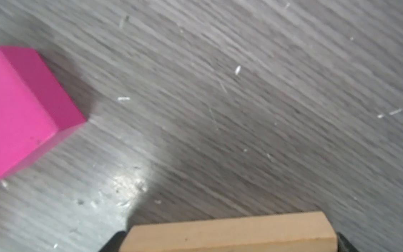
Please report the distance between the lens and the point at (203,40). Report lengths in inches. No need to be exact.
=> 3 inches
Tell me the distance from the camera to the point at (84,230). Report lengths in inches. No need to be exact.
=> 4 inches
Depth estimate for the point at (21,135), please. Report lengths in inches. No need to be exact.
=> 3 inches
